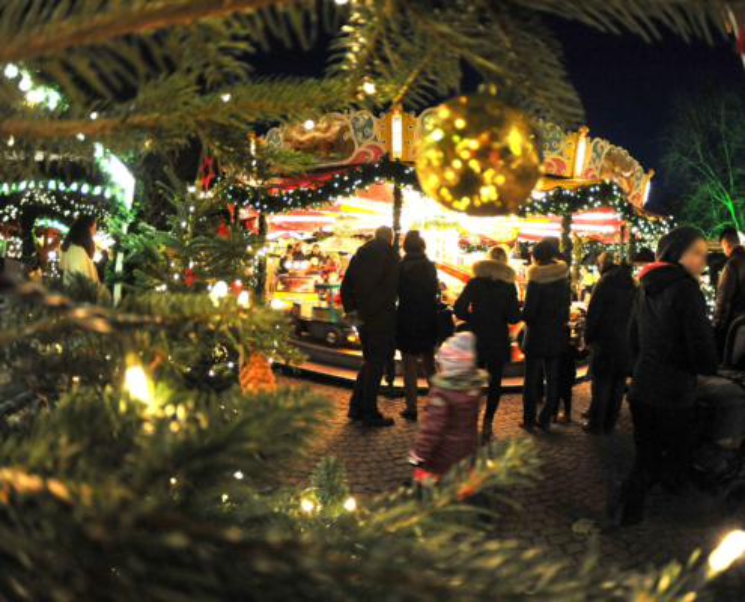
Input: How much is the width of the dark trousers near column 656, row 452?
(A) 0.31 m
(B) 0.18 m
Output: A
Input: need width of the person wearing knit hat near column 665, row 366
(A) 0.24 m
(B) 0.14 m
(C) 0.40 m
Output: C
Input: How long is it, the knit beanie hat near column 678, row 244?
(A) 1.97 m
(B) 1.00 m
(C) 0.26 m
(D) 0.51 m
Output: C
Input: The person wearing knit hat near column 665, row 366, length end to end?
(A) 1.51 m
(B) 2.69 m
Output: A
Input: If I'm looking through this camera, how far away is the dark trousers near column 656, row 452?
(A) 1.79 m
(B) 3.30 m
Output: B
